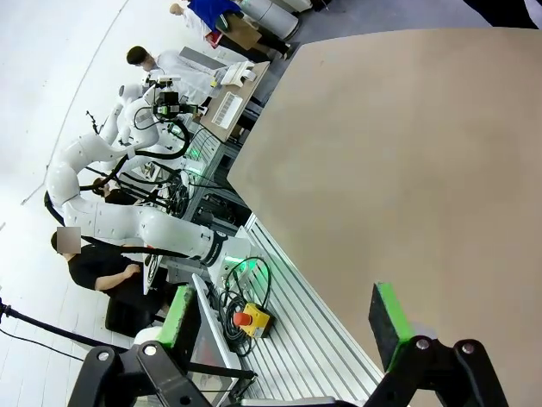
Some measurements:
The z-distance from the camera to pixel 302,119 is 85.3 centimetres.
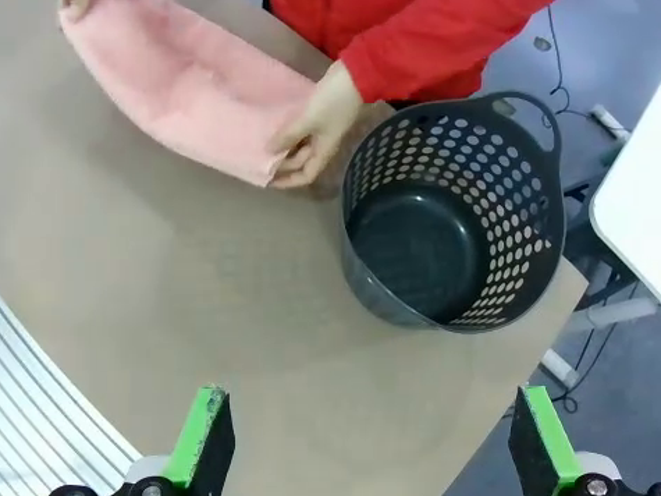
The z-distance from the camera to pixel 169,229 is 66.3 centimetres.
